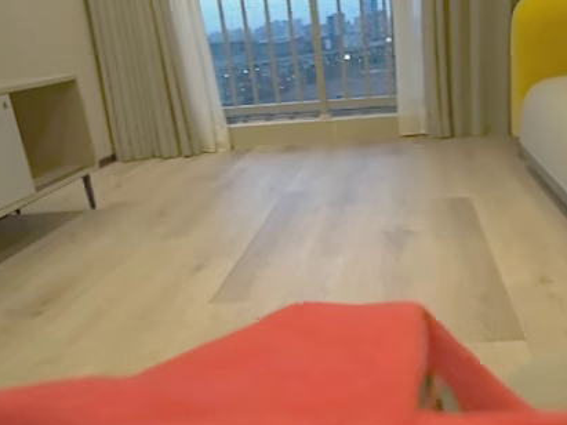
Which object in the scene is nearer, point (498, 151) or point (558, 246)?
point (558, 246)

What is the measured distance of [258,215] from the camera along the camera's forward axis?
8.257ft

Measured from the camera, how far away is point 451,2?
3702mm

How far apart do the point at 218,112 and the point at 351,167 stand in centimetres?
114.2

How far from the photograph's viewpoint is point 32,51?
3.304 meters

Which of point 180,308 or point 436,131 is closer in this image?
point 180,308

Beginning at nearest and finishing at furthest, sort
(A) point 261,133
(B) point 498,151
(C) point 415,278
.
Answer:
1. (C) point 415,278
2. (B) point 498,151
3. (A) point 261,133

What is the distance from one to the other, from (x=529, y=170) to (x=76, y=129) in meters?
1.769

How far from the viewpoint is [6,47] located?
10.202 ft

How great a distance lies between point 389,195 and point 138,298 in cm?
112.8

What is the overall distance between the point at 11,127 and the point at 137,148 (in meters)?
1.694

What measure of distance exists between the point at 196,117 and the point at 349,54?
3.094 feet

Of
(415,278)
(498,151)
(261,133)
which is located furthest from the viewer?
(261,133)

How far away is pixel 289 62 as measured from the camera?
4.112 meters

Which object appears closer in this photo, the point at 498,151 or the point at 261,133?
the point at 498,151

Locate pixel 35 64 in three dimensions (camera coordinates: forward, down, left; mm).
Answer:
(3308, -637, 1072)

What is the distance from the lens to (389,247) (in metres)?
1.973

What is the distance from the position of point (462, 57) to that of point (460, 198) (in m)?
1.589

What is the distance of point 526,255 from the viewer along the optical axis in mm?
1756

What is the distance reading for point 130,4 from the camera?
3.876 meters

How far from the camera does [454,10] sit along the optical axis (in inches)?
146.04

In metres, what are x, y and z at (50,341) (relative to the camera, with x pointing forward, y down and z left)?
(1.622, 0.296, 0.518)

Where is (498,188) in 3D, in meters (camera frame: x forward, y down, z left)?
(2.477, -0.090, -0.792)
